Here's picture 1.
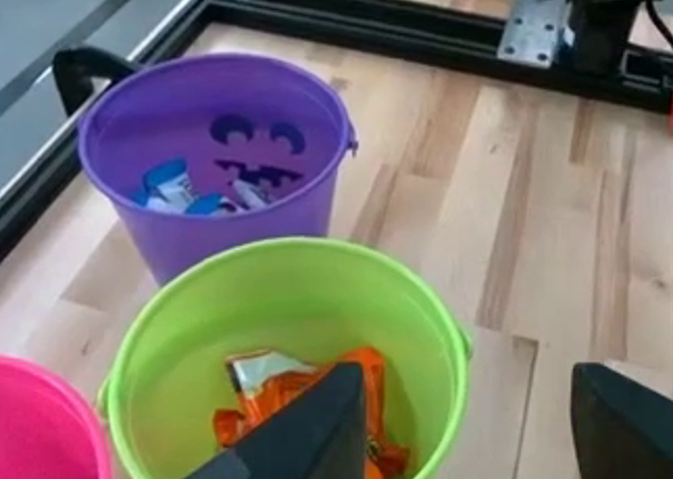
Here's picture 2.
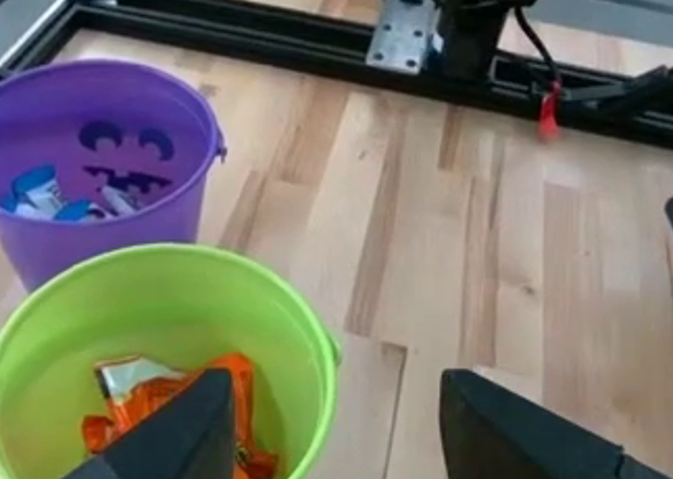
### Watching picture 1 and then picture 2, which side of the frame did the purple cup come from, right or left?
right

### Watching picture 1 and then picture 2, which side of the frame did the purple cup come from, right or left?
right

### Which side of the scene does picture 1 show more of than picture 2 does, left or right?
left

